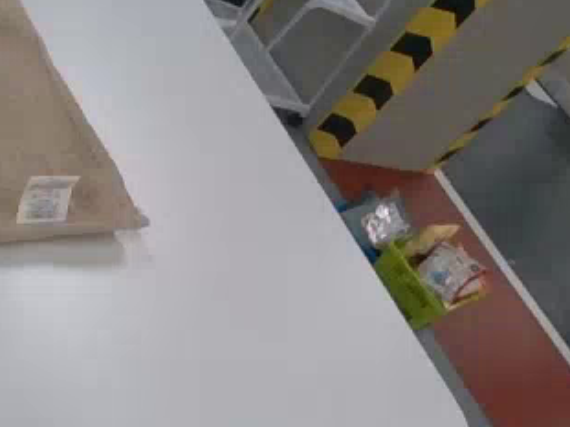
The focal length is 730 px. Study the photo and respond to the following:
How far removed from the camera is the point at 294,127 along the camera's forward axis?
2.610 metres

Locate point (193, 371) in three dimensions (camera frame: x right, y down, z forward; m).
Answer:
(-0.046, 0.079, 0.356)

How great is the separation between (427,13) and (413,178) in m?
0.880

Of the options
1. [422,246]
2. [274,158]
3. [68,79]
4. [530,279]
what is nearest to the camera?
[68,79]

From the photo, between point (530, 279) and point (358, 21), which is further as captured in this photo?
point (530, 279)

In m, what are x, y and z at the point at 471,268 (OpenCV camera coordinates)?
(0.525, 0.156, 2.044)

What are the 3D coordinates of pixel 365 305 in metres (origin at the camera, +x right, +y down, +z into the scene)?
(0.056, 0.064, 0.502)

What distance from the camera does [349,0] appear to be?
2.339 metres

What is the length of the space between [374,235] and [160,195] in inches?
72.74

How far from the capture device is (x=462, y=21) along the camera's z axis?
2.301 metres

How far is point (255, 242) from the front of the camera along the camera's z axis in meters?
0.465

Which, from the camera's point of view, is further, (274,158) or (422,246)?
(422,246)

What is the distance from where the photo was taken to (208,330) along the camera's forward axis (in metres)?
0.382

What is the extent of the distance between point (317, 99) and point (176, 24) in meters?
1.987

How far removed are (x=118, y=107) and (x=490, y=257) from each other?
2.739 m

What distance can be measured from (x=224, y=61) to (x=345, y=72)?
1951mm

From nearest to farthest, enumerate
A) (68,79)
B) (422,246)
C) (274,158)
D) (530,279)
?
(68,79) → (274,158) → (422,246) → (530,279)

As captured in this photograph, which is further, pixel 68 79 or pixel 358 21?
pixel 358 21

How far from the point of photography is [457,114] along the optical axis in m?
2.831

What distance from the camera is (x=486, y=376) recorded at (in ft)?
7.568

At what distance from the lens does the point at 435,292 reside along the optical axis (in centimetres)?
199.2

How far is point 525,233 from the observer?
3509 mm

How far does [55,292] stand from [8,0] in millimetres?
233
